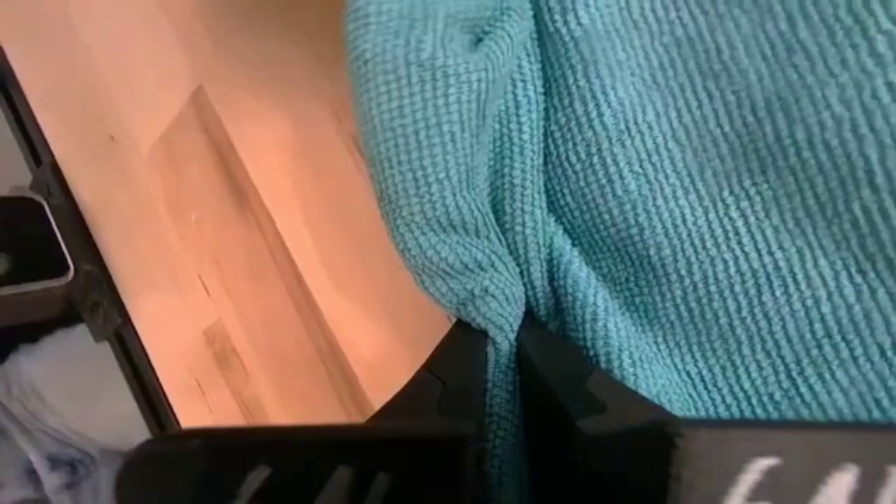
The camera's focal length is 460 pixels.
<question>What's the straight-line gap from fingertip to the teal towel seen at (500, 297)? (in cm)</question>
<answer>1.3 centimetres.</answer>
